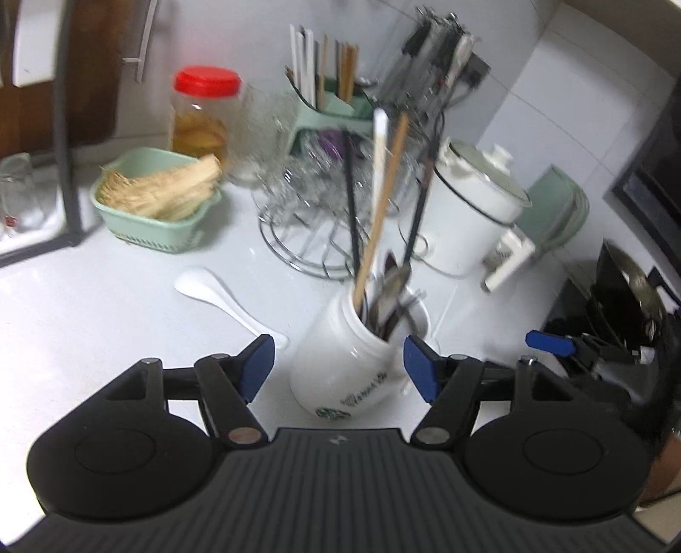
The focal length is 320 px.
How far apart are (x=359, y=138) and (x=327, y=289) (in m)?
0.278

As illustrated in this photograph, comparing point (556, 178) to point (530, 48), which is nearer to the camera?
point (556, 178)

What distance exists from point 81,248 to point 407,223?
48.3 centimetres

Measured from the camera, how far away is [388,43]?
1.678 feet

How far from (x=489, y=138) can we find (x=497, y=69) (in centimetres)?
28.5

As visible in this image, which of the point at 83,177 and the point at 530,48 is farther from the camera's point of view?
the point at 530,48

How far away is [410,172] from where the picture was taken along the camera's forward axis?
1.564 feet

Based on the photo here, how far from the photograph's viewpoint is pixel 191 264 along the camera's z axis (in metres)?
0.334

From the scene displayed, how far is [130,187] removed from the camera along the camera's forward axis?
29.3 centimetres

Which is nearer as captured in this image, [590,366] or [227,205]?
[590,366]

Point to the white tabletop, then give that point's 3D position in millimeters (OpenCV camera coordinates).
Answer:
[107,319], at (-223, 49, 244)

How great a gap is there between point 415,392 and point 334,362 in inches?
6.34

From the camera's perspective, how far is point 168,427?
5.7cm

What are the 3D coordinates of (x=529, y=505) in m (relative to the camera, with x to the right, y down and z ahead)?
(0.032, 0.040, 0.035)

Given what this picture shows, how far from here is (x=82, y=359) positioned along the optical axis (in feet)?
0.677

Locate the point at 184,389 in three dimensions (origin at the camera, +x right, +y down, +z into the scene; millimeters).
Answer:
(-49, 38, 88)

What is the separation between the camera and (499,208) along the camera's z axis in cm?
41.9

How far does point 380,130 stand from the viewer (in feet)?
0.626
